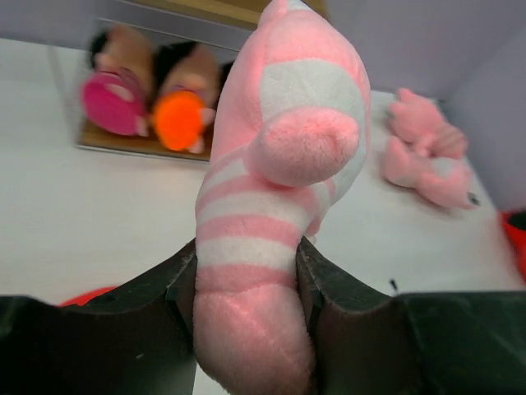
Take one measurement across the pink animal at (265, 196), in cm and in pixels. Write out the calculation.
Actual span ≈ 5.5 cm
Edges: (203, 182), (326, 211)
Span in the image = √((326 - 203)² + (211 - 182)²) = 126 px
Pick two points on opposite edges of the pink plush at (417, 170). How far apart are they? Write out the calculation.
Actual span ≈ 16.3 cm
Edges: (384, 158), (469, 189)
Span in the image = √((469 - 384)² + (189 - 158)²) = 90 px
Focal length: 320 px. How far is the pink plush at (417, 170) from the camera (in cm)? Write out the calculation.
Depth = focal length × actual span / span in the image = 320 × 16.3 / 90 = 58.0 cm
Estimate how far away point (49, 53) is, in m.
0.539
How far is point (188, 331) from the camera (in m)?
0.091
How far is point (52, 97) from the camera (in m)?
0.499
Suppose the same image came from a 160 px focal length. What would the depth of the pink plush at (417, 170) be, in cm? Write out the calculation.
Depth = focal length × actual span / span in the image = 160 × 16.3 / 90 = 29.0 cm
